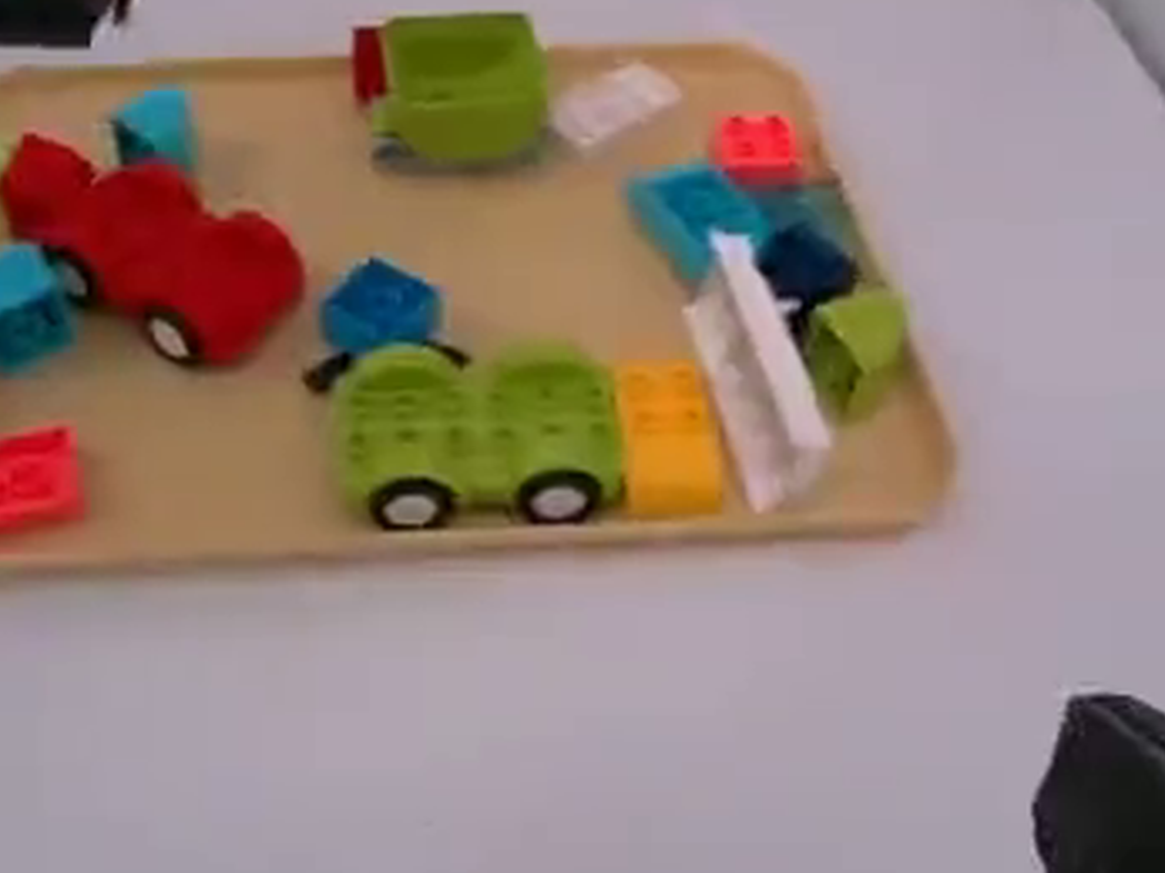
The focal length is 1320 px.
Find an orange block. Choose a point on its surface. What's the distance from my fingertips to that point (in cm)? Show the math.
Where the fingertips would meet: at (426, 777), depth ≈ 9.5 cm
Orange block: at (673, 441), depth ≈ 44.2 cm
Forward = object depth - fingertip depth = 44.2 - 9.5 = 34.7 cm
Right of the fingertips ≈ 8.5 cm
Down from the fingertips ≈ 1.4 cm
Distance = √(forward² + right² + down²) = √(34.7² + 8.5² + 1.4²) = 35.8 cm
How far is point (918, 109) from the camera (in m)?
0.606
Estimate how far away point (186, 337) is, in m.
0.472
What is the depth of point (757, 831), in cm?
37.1
